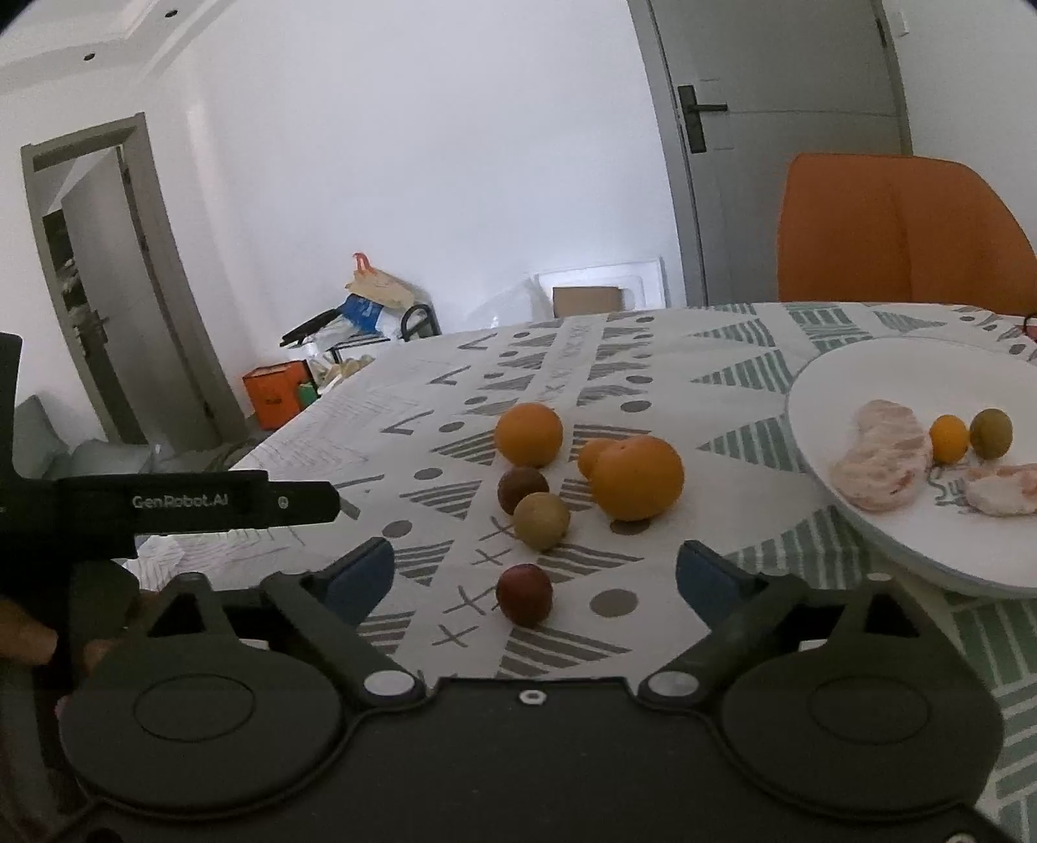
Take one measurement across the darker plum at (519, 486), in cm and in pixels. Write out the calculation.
Actual size ~ 2.4 cm
Endpoints: (498, 500), (540, 473)
Size in pixels = sqrt((540 - 498)**2 + (500 - 473)**2) = 50 px
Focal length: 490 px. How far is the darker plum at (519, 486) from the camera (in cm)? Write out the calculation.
Distance = focal length * actual size / size in pixels = 490 * 2.4 / 50 = 23.5 cm
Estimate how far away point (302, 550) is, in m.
0.248
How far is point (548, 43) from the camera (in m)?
1.222
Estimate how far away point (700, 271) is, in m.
1.488
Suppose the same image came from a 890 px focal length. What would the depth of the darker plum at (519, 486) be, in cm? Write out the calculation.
Distance = focal length * actual size / size in pixels = 890 * 2.4 / 50 = 42.7 cm
